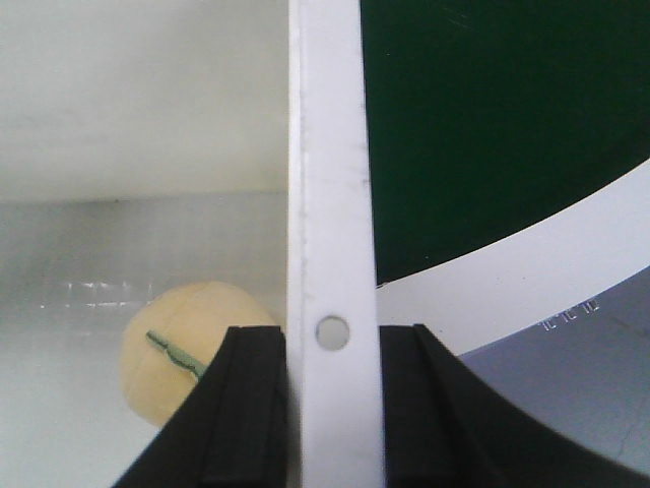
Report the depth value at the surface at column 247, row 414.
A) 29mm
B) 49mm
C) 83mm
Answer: C)
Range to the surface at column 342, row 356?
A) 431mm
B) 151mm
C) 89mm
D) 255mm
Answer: C)
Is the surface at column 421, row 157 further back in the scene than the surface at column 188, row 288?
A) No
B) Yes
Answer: B)
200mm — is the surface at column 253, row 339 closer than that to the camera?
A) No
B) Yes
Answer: B)
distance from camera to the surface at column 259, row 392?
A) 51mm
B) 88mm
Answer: B)
